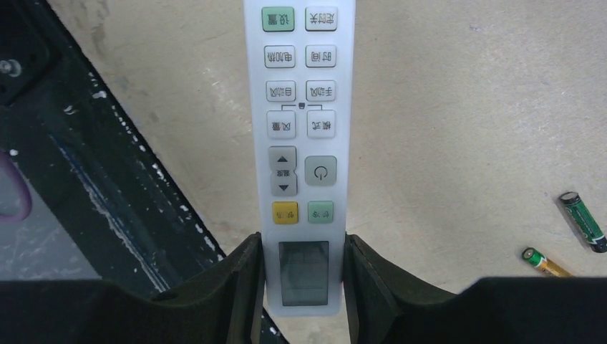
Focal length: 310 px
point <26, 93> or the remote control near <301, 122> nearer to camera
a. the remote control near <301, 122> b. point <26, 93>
a
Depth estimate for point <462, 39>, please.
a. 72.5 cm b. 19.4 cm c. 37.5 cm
b
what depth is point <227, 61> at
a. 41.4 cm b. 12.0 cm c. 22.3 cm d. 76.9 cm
c
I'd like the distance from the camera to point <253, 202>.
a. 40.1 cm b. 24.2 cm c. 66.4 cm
b
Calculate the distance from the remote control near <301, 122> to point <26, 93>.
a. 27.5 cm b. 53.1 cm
a
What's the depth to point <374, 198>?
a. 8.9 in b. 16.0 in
a
